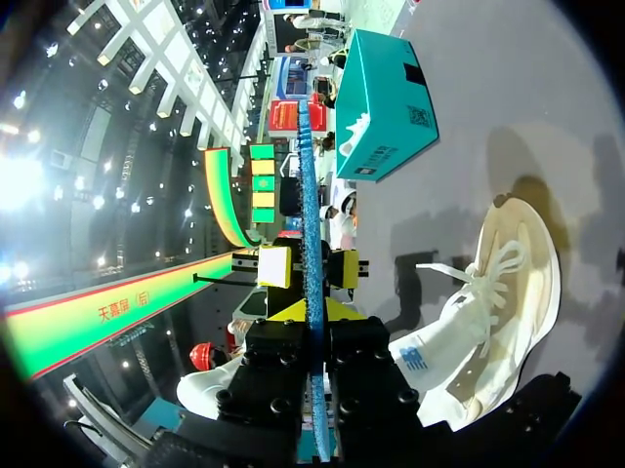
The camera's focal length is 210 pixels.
distance camera to pixel (208, 307) ... 641 cm
viewer distance to pixel (259, 148) ... 725 cm
distance between pixel (258, 181) and pixel (259, 148) ... 128 cm
camera range to pixel (179, 132) ... 532 cm
measured distance pixel (190, 315) to pixel (167, 291) ... 157 cm
pixel (167, 291) depth from viewpoint ... 472 cm
Euclidean pixel (480, 207)–pixel (179, 132) ... 761 cm
camera proximity pixel (480, 207) vs pixel (258, 181) ... pixel (480, 207)
